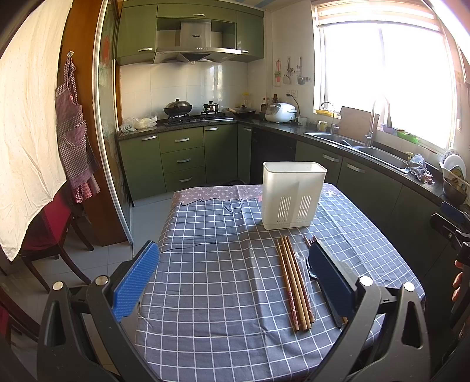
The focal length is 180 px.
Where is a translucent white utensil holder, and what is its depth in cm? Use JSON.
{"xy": [293, 186], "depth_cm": 38.0}
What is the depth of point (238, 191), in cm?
61.9
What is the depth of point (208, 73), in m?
1.982
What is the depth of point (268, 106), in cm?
192.9
